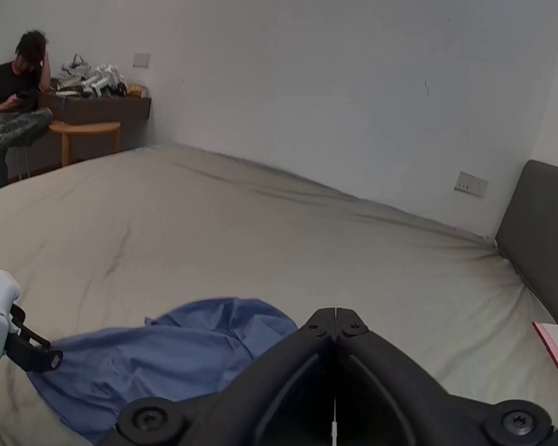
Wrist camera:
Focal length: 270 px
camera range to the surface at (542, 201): 75.3 cm
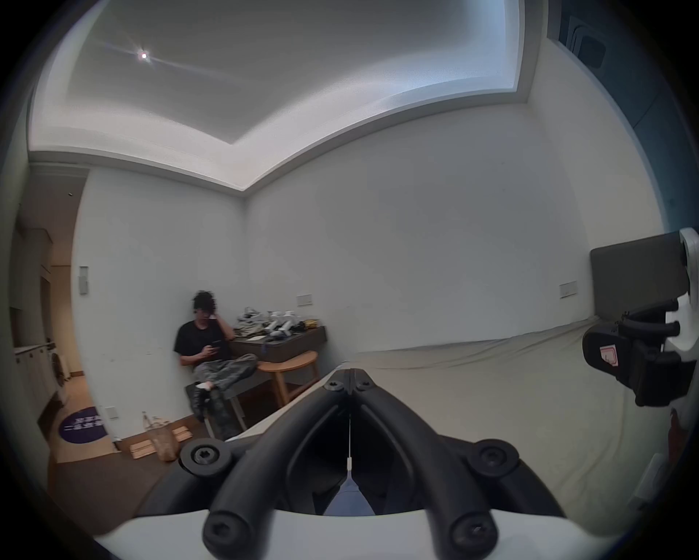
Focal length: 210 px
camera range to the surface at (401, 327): 150.9 cm
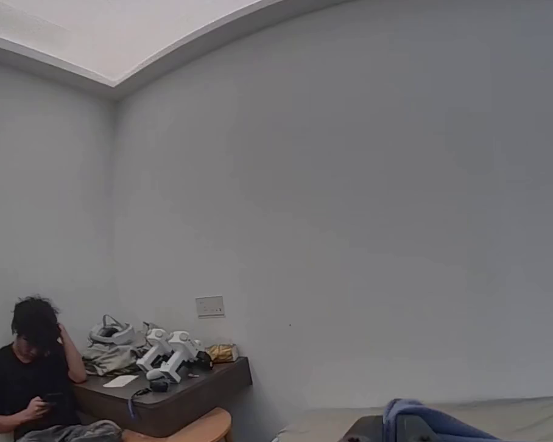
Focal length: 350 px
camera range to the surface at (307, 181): 147.1 cm
